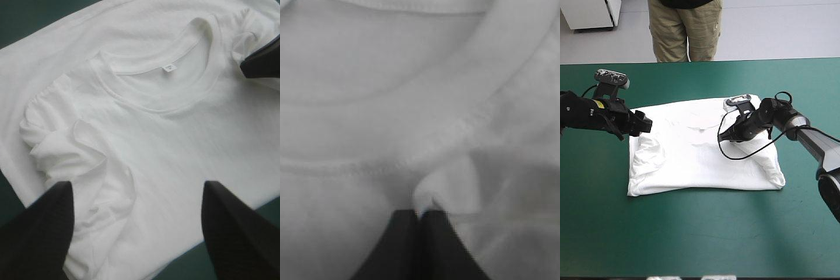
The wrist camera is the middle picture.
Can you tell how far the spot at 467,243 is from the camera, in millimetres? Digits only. 130
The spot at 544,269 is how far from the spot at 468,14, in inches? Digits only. 3.3
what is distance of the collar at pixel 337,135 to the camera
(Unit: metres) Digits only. 0.144
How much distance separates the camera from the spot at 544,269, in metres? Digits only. 0.125
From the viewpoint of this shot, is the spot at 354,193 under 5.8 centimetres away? Nope
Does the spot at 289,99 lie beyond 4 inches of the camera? Yep
